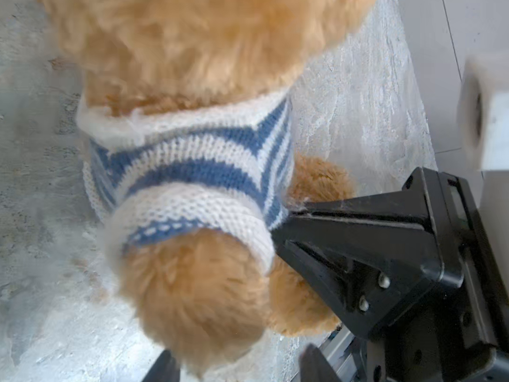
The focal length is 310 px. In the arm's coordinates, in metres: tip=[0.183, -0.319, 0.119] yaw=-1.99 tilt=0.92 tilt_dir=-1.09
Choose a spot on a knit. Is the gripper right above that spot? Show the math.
Knit: at (177, 149)
Spot straight below the gripper: (109, 314)
Gap right in the picture ≈ -0.027 m (measured parallel to the ground, though from here the point appears right of the landing spot)
Gap up in the picture ≈ 0.056 m
Picture right, in the arm's axes = (cos(yaw), sin(yaw)) = (cos(-1.99), sin(-1.99)) = (-0.407, -0.913)
Picture up, in the arm's axes = (-sin(yaw), cos(yaw)) = (0.913, -0.407)
Move = gap right * picture right + gap up * picture up = -0.027 * (-0.407, -0.913) + 0.056 * (0.913, -0.407) = (0.062, 0.002) m
New position = tip + move = (0.183, -0.319) + (0.062, 0.002) = (0.245, -0.317) m
Length of the move = sqrt(0.062^2 + 0.002^2) = 0.062 m
Lined up (within 0.02 m)? 0.062 >= 0.02, so no
